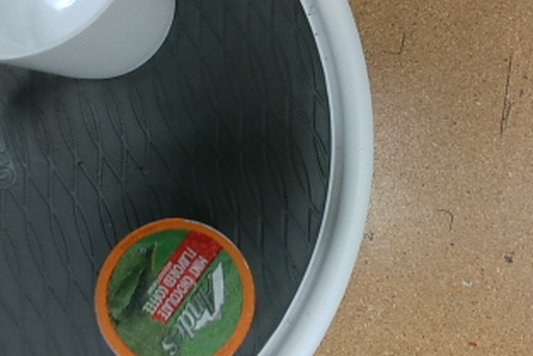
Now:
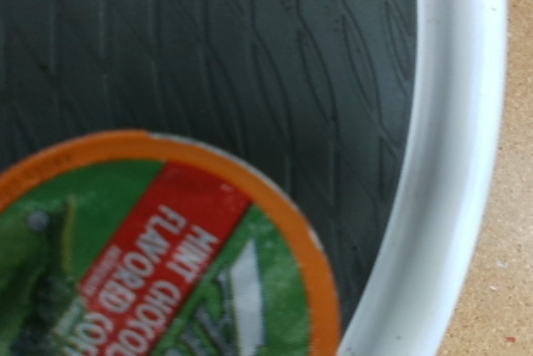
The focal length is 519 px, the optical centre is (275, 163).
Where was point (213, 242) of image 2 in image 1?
[206, 262]
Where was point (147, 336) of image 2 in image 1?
[180, 296]
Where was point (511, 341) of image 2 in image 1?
[473, 345]
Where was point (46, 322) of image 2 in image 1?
[144, 288]
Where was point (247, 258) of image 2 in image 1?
[219, 269]
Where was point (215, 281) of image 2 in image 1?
[206, 277]
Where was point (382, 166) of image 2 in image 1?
[310, 223]
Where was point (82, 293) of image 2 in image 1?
[158, 278]
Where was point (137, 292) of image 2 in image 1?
[177, 279]
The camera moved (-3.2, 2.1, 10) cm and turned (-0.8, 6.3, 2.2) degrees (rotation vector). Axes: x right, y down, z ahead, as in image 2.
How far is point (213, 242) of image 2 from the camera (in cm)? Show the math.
In image 1: (206, 262)
Lens distortion: small
With the camera's turn undone = (206, 262) rotated by (0.8, -6.3, -2.2) degrees = (151, 260)
Disparity in x = 151 - 213 = -62 px
Pixels from centre = 151 - 275 = -124 px
Depth = (focal length * move right - pixels from centre * move ahead) / disparity = (519 * (-3.2) - (-124) * 10) / (-62) = (-1660.8 - (-1240)) / (-62) = -420.8 / (-62) = 6.8 cm
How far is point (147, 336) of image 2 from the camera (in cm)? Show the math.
In image 1: (180, 296)
Lens distortion: small
With the camera's turn undone = (180, 296) rotated by (0.8, -6.3, -2.2) degrees = (125, 296)
Disparity in y = 296 - 336 = -40 px
Pixels from centre = 296 - 163 = 133 px
Depth = (focal length * move down - pixels from centre * move ahead) / disparity = (519 * 2.1 - 133 * 10) / (-40) = (1089.9 - 1330) / (-40) = -240.1 / (-40) = 6.0 cm
